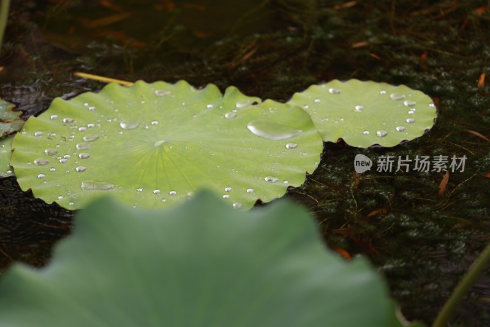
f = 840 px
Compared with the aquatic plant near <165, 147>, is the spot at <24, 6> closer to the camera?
Nope
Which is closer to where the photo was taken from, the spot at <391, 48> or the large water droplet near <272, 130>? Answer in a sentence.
Comparing the spot at <391, 48> with the large water droplet near <272, 130>, the nearer to the camera is the large water droplet near <272, 130>.
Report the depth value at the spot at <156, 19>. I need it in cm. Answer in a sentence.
Seen from the camera, the spot at <156, 19> lies at a depth of 112.8 centimeters.
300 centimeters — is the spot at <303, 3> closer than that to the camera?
Yep
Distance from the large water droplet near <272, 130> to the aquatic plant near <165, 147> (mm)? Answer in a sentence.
The estimated distance from the large water droplet near <272, 130> to the aquatic plant near <165, 147> is 111 millimeters.
